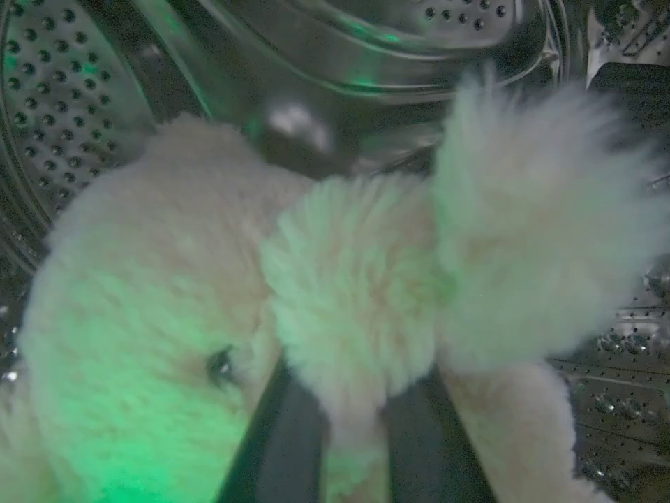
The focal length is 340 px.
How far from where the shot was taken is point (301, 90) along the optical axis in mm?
290

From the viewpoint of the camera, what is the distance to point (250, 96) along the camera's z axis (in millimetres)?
289

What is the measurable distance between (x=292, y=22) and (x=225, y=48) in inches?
2.21

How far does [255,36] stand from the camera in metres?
0.267

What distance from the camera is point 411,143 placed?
319mm

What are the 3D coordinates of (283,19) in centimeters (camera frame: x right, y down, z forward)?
(-4.1, -18.1, 26.2)

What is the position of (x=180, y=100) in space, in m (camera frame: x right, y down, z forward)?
(-0.128, -0.124, 0.287)

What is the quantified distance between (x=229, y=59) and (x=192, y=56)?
1.09 inches

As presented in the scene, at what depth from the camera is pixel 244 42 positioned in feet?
0.882

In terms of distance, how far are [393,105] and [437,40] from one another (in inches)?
2.55

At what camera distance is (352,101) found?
297mm

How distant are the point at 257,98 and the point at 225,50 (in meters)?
0.042

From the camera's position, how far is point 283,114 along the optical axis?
11.72 inches

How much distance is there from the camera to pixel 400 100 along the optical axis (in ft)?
0.984

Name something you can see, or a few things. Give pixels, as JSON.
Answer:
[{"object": "plush laundry", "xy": [154, 279]}, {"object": "washing machine", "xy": [50, 91]}]
